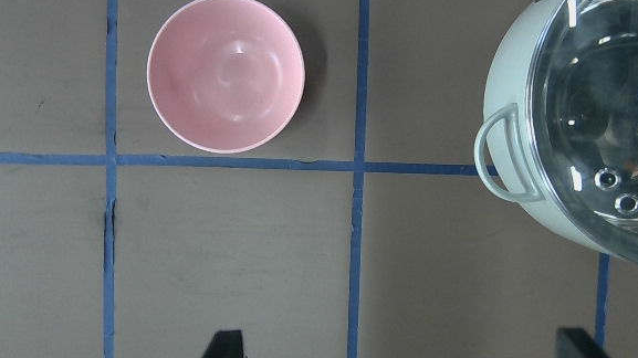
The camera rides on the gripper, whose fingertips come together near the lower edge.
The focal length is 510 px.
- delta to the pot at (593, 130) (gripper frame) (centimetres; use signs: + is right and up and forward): 19.0, 5.1, 28.4
